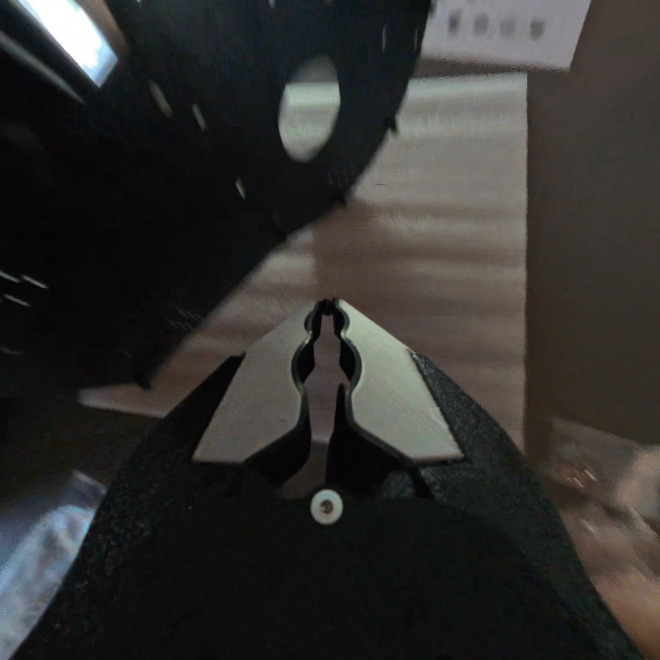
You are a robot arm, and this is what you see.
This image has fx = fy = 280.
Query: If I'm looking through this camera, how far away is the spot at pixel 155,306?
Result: 159 millimeters.
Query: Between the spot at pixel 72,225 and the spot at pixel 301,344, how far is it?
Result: 93 millimeters.
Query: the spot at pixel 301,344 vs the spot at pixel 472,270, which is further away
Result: The spot at pixel 472,270.
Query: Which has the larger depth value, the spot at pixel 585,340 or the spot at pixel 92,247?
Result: The spot at pixel 585,340.
